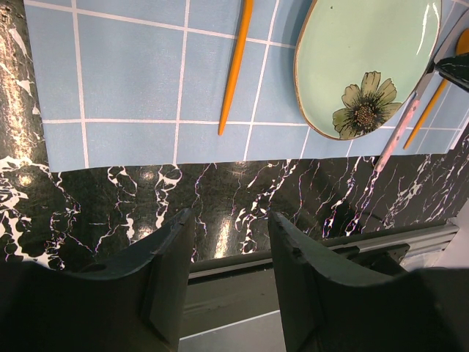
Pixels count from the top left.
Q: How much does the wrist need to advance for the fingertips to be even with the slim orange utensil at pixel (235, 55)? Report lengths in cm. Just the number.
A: 17.5
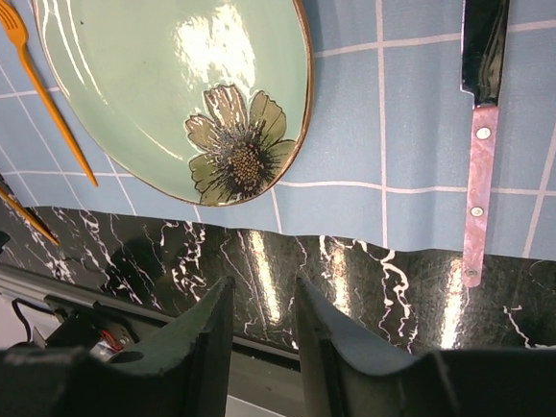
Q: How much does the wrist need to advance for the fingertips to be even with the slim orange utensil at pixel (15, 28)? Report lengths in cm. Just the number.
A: 22.7
